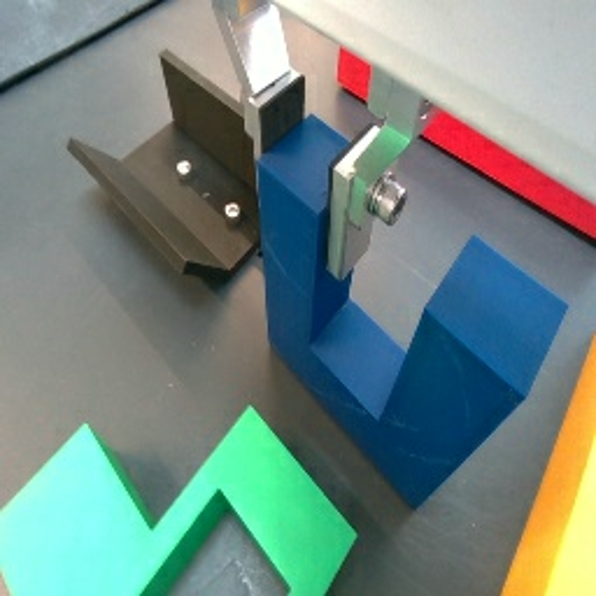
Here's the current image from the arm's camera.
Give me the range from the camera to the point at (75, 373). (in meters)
0.204 m
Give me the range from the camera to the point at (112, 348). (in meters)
0.212 m
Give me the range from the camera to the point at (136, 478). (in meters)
0.180 m
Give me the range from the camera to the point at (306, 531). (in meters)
0.143 m
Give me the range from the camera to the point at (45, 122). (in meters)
0.303 m
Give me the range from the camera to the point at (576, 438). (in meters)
0.169 m
